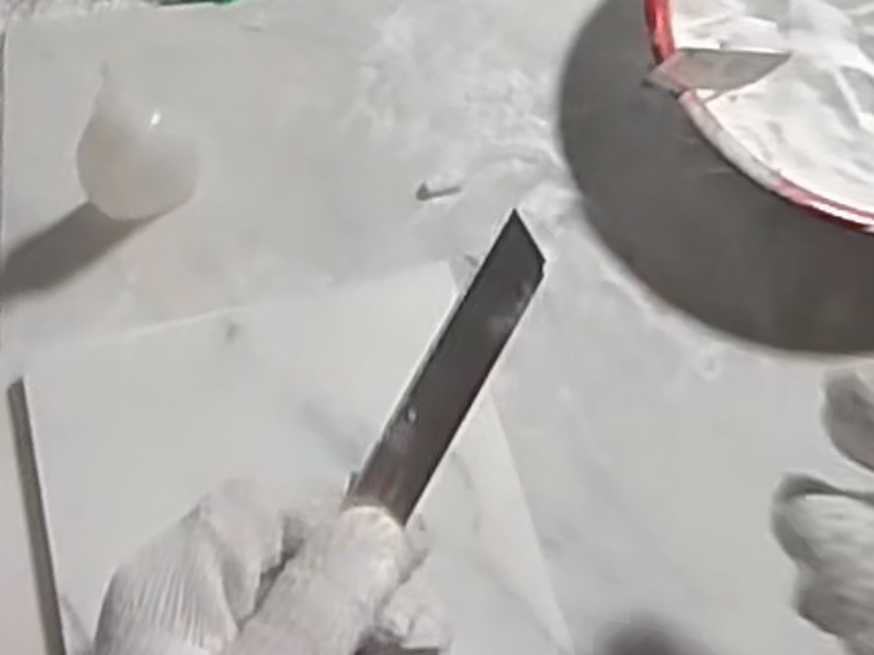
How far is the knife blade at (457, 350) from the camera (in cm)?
31.8
